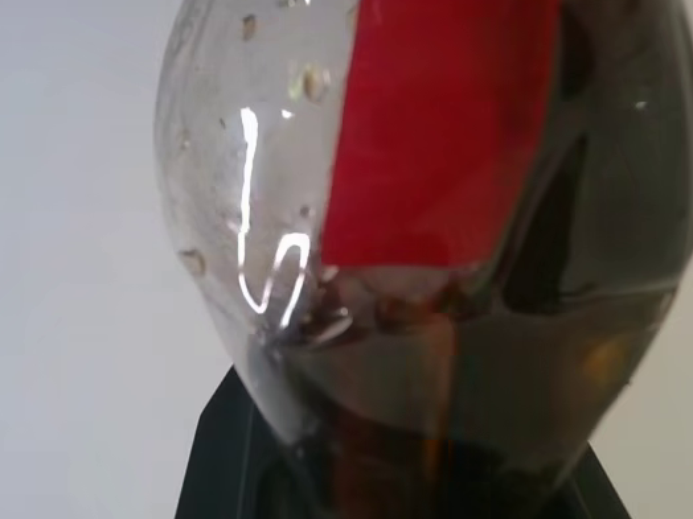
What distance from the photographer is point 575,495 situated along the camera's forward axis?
0.069 meters

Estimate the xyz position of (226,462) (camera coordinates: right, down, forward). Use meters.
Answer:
(-0.015, 0.025, 0.065)

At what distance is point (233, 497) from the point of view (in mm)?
62

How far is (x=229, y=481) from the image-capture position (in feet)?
0.207

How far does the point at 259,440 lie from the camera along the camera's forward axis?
0.217 ft

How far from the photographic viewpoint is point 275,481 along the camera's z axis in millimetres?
64

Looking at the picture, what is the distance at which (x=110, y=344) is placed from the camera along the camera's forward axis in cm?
28.7

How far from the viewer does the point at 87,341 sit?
0.286 m

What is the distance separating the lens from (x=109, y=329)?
28.6 cm

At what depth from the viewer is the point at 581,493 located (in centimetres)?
7.0
